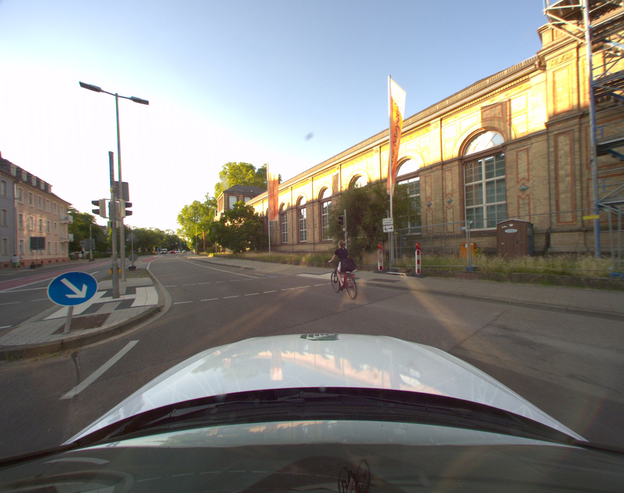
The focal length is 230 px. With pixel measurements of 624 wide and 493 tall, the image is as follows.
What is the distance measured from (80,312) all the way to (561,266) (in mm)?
14735

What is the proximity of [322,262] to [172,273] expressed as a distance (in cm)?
988

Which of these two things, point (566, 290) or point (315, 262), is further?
point (315, 262)

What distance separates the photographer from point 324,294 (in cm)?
773

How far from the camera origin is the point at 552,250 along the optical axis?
1030cm

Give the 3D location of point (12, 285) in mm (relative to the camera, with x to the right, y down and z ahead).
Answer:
(-15971, 2107, 12289)

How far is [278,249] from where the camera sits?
34944 mm

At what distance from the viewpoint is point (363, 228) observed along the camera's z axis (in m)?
16.5

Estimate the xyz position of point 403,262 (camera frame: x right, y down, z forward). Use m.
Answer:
(4.48, 0.89, 12.01)

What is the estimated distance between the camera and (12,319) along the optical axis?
18.2 ft

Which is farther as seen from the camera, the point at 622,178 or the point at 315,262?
the point at 315,262

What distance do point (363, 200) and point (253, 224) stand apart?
21693mm

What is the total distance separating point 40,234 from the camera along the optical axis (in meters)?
35.4

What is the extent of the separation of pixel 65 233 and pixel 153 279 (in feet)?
170

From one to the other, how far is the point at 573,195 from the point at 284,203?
2873cm

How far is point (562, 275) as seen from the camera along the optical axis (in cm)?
713

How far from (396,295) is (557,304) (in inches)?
141

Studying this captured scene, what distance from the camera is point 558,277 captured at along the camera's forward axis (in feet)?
23.5

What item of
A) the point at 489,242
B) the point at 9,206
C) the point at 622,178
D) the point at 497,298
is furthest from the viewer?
the point at 9,206

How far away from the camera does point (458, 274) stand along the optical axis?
9353 millimetres

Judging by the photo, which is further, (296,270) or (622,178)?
(296,270)

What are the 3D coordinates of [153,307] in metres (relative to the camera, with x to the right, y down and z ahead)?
(-3.90, 1.47, 5.58)

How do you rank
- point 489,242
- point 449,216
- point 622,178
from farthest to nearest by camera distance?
point 449,216 > point 489,242 > point 622,178
